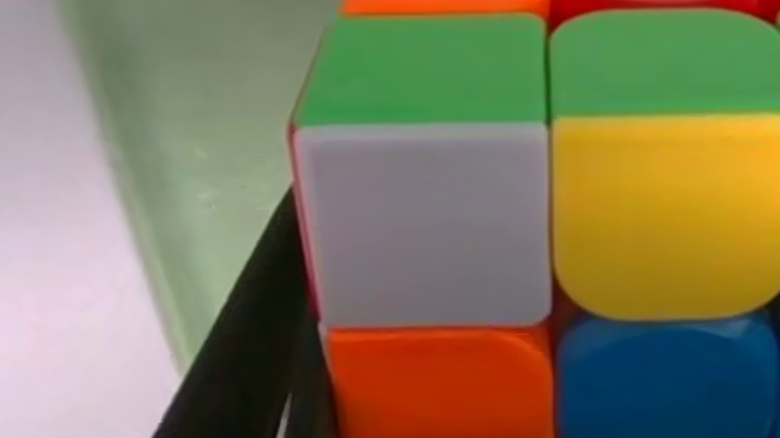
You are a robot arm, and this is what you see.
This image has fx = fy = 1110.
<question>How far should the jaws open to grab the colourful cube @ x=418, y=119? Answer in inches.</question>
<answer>0.8</answer>
